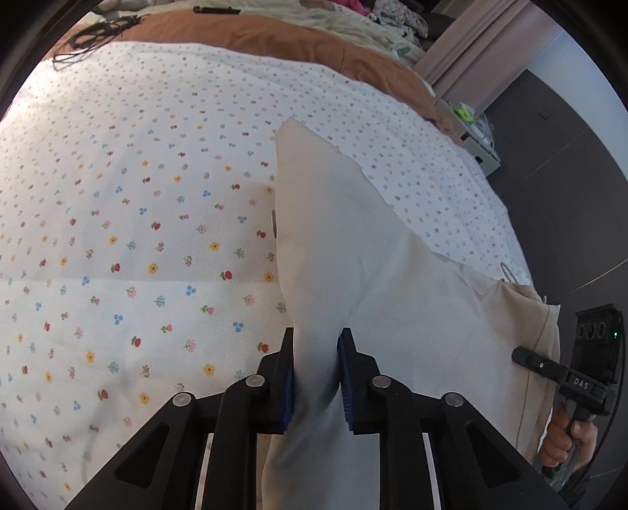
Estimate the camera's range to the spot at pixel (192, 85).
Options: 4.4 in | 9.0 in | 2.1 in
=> 9.0 in
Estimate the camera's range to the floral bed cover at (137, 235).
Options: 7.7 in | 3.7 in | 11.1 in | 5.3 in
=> 5.3 in
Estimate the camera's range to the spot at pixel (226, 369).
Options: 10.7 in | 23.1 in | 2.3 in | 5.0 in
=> 5.0 in
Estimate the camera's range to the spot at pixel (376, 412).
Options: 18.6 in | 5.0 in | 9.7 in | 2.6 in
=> 2.6 in
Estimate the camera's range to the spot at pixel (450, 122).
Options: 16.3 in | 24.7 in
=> 24.7 in
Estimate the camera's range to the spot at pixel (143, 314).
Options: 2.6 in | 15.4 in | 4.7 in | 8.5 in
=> 4.7 in
